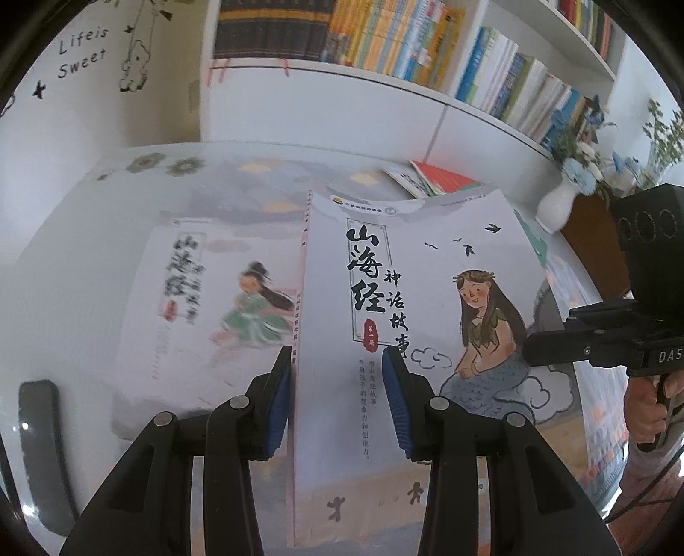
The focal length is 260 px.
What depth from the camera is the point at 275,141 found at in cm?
47.8

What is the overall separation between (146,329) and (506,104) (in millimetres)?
798

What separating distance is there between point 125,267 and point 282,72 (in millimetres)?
422

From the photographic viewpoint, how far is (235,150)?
439mm

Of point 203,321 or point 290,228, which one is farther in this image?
point 290,228

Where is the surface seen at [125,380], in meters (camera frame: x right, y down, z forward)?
(-0.152, 0.067, 0.131)

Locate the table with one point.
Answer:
(86, 265)

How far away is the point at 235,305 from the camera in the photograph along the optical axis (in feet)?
0.635

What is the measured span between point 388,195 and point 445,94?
0.279 metres

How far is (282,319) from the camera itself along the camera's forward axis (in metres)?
0.193

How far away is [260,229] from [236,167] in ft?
0.748

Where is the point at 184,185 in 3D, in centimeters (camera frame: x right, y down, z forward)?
(-24.3, -15.9, 34.2)

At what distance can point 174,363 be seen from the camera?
0.152 metres

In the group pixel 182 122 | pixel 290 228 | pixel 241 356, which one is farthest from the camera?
pixel 182 122

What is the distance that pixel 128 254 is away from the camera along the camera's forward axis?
23.9 centimetres

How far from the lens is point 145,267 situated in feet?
0.626

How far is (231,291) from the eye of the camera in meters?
0.201

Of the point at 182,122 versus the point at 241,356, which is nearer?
the point at 241,356
